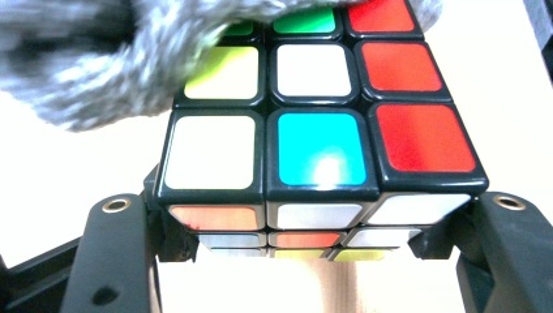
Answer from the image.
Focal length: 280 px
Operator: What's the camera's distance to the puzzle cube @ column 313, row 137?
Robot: around 6.2 cm
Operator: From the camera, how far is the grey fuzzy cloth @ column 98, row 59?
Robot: around 7.5 cm
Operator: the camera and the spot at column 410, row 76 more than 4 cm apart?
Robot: yes
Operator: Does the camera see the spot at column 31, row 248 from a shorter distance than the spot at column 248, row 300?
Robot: no
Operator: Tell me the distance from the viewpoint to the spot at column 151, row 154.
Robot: around 17.1 cm
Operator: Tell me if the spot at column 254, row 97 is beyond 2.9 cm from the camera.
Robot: yes
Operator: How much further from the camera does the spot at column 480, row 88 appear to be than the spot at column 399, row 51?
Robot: around 8.9 cm
